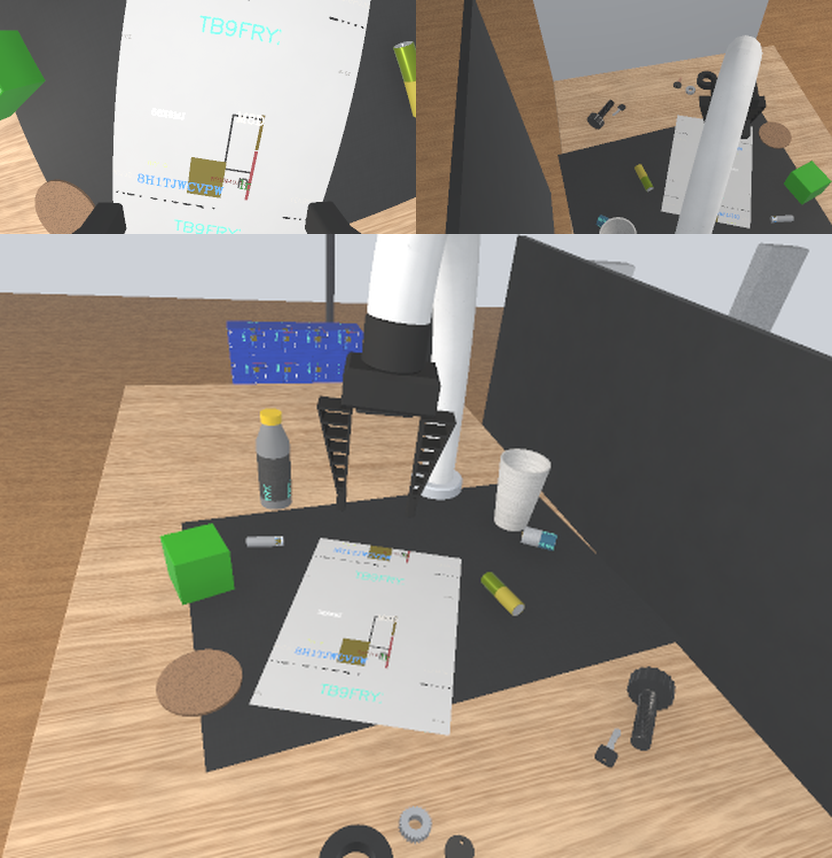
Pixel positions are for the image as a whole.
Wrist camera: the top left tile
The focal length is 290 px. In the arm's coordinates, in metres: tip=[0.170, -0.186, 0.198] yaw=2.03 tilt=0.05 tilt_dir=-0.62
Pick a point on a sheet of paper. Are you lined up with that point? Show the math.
Sheet of paper: at (232, 98)
Where the gripper would land: (223, 116)
Gap right in the picture ≈ 0.008 m
Gap up in the picture ≈ 0.016 m
Picture right, in the arm's axes = (cos(yaw), sin(yaw)) = (cos(2.03), sin(2.03)) = (-0.443, 0.896)
Picture up, in the arm's axes = (-sin(yaw), cos(yaw)) = (-0.896, -0.443)
Move = gap right × picture right + gap up × picture up = 0.008 × (-0.443, 0.896) + 0.016 × (-0.896, -0.443) = (-0.018, 0.000) m
Target = tip + move = (0.170, -0.186) + (-0.018, 0.000) = (0.152, -0.186) m
Length of the move = √((-0.018)² + 0.000²) = 0.018 m
Lined up (within 0.02 m)? 0.018 < 0.02, so yes
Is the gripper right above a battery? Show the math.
Battery: at (413, 78)
Where the gripper would land: (223, 116)
Gap right in the picture ≈ 0.170 m
Gap up in the picture ≈ 0.044 m
Picture right, in the arm's axes = (cos(yaw), sin(yaw)) = (cos(2.03), sin(2.03)) = (-0.443, 0.896)
Picture up, in the arm's axes = (-sin(yaw), cos(yaw)) = (-0.896, -0.443)
Move = gap right × picture right + gap up × picture up = 0.170 × (-0.443, 0.896) + 0.044 × (-0.896, -0.443) = (-0.115, 0.133) m
Target = tip + move = (0.170, -0.186) + (-0.115, 0.133) = (0.055, -0.053) m
Length of the move = √((-0.115)² + 0.133²) = 0.176 m
Lined up (within 0.02 m)? 0.176 ≥ 0.02, so no
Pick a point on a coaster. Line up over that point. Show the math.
Coaster: at (62, 208)
Where the gripper would land: (223, 116)
Gap right in the picture ≈ -0.177 m
Gap up in the picture ≈ -0.099 m
Picture right, in the arm's axes = (cos(yaw), sin(yaw)) = (cos(2.03), sin(2.03)) = (-0.443, 0.896)
Picture up, in the arm's axes = (-sin(yaw), cos(yaw)) = (-0.896, -0.443)
Move = gap right × picture right + gap up × picture up = -0.177 × (-0.443, 0.896) + (-0.099) × (-0.896, -0.443) = (0.167, -0.115) m
Target = tip + move = (0.170, -0.186) + (0.167, -0.115) = (0.337, -0.301) m
Length of the move = √(0.167² + (-0.115)²) = 0.203 m
Already lined up (within 0.02 m)? 0.203 ≥ 0.02, so no
